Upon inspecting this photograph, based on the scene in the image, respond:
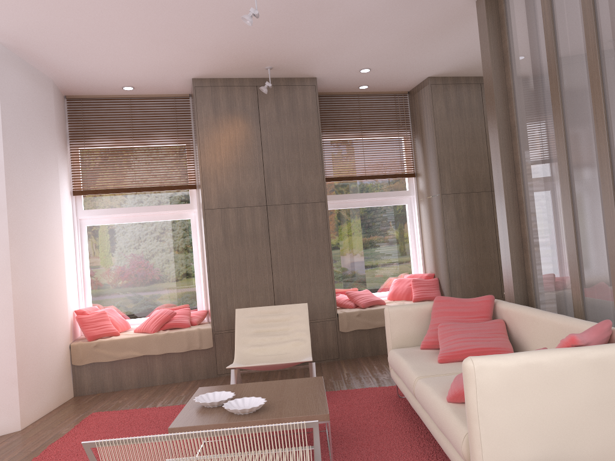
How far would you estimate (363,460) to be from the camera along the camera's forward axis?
3.08 m

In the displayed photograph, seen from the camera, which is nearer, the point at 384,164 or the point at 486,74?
the point at 486,74

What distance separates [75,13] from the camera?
4126 mm

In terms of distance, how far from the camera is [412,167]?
275 inches

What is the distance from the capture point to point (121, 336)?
220 inches

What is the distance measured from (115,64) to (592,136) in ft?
14.0

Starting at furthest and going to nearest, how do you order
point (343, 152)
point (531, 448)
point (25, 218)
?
point (343, 152) → point (25, 218) → point (531, 448)

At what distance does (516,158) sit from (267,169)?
271cm

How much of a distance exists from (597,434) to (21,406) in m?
4.21

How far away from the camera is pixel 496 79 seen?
14.1 feet

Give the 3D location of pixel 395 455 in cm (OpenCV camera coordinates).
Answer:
(51, 132, 311)

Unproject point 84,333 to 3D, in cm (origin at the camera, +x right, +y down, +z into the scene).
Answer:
(-228, 105, 545)

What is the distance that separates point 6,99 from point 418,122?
4.59 m

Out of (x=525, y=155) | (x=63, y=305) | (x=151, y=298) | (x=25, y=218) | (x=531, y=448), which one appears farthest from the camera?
(x=151, y=298)

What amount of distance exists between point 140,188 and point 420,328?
3631mm

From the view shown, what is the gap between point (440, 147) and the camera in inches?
254

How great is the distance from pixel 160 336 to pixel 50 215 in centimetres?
163

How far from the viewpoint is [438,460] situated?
3.01 m

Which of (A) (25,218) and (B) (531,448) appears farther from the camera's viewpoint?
(A) (25,218)

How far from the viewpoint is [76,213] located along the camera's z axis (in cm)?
605

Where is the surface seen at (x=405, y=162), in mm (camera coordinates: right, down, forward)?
(1296, -900, 7032)

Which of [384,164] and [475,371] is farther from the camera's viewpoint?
[384,164]

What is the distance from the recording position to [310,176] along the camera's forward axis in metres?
6.05
